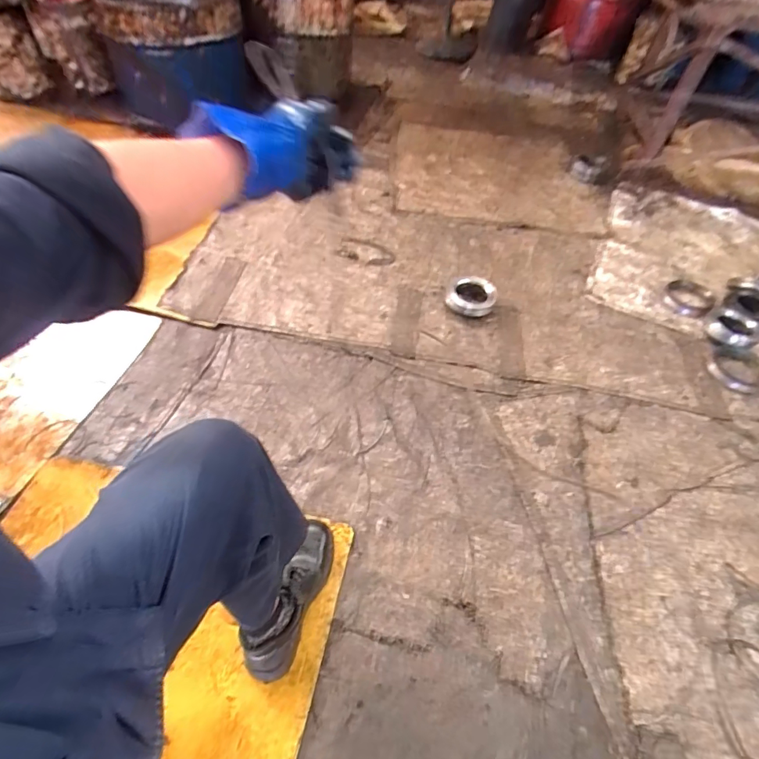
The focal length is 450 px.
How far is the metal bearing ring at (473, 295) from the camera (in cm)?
137.0
